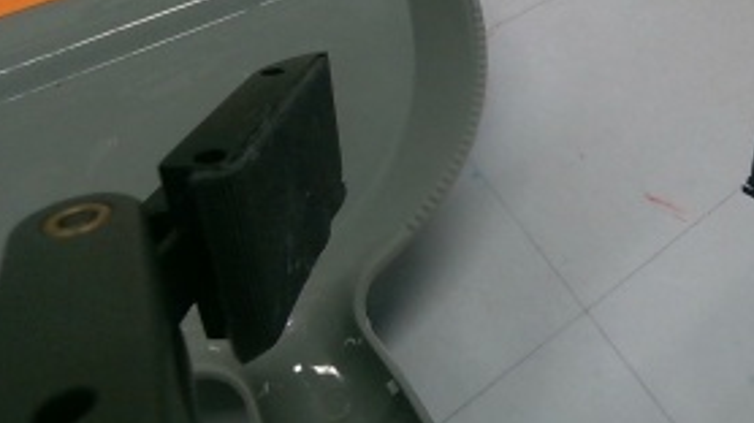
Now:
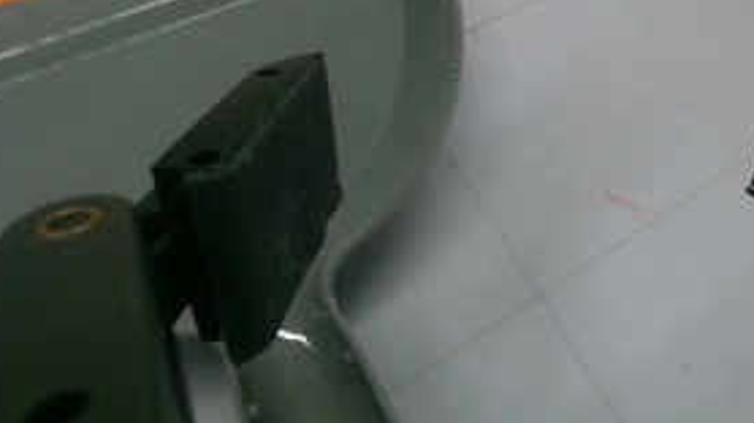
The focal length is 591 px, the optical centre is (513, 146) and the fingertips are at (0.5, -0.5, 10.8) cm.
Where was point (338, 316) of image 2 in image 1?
[374, 340]
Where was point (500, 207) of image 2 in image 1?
[532, 216]
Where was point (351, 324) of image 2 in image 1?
[388, 347]
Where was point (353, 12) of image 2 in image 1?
[358, 20]
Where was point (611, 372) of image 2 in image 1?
[672, 389]
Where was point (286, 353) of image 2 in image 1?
[314, 388]
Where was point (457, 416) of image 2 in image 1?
out of view
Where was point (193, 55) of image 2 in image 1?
[189, 71]
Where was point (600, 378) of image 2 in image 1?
[661, 395]
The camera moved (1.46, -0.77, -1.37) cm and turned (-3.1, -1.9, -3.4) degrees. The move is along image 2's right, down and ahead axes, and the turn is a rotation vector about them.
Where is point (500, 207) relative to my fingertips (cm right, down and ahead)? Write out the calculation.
Same point in image 1: (532, 216)
Lens distortion: small
Corrected for the turn = (532, 216) rotated by (3.1, 1.9, 3.4) degrees = (548, 185)
Shift in x = 548 - 500 = 48 px
Pixels from centre = 548 - 513 = 35 px
Depth = (focal length * move right - pixels from centre * move ahead) / shift = (591 * 1.46 - 35 * (-1.37)) / 48 = (862.86 - (-47.95)) / 48 = 910.81 / 48 = 19.0 cm
Right of the camera = (x - centre x) * depth / focal length = (500 - 513) * 19.0 / 591 = -0.4 cm
Down from the camera = (y - centre y) * depth / focal length = (207 - 146) * 19.0 / 591 = 2.0 cm
From the fingertips = (right, down, depth) - fingertips = (-0.4, 2.0, 19.0) - (0.5, -0.5, 10.8) = (-0.9, 2.5, 8.2) cm
Would closing now pinch that exact spot? no
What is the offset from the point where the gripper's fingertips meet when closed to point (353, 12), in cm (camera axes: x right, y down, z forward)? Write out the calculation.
Same point in image 1: (358, 20)
Lens distortion: small
Corrected for the turn = (358, 20) rotated by (3.1, 1.9, 3.4) degrees = (386, -21)
Shift in x = 386 - 353 = 33 px
Pixels from centre = 386 - 513 = -127 px
Depth = (focal length * move right - pixels from centre * move ahead) / shift = (591 * 1.46 - (-127) * (-1.37)) / 33 = (862.86 - 173.99) / 33 = 688.87 / 33 = 20.9 cm
Right of the camera = (x - centre x) * depth / focal length = (353 - 513) * 20.9 / 591 = -5.7 cm
Down from the camera = (y - centre y) * depth / focal length = (12 - 146) * 20.9 / 591 = -4.7 cm
From the fingertips = (right, down, depth) - fingertips = (-5.7, -4.7, 20.9) - (0.5, -0.5, 10.8) = (-6.2, -4.2, 10.1) cm
Would closing now pinch that exact spot? no
